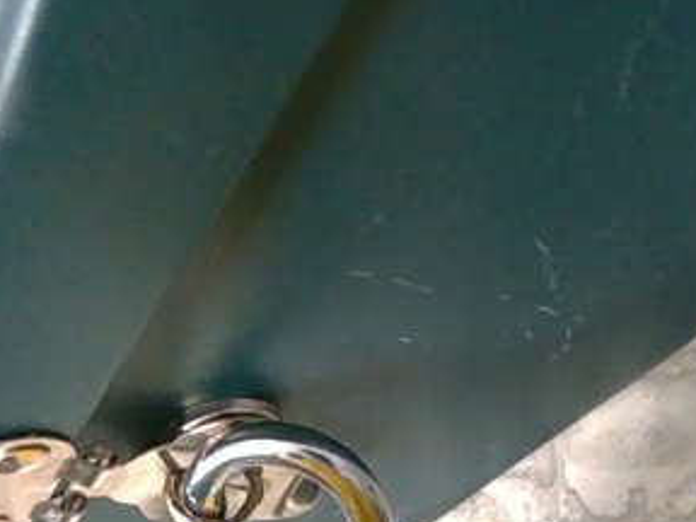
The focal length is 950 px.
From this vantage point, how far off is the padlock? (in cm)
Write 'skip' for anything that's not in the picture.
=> 8.7 cm.
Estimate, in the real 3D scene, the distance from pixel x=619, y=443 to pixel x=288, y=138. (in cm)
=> 6.3 cm.
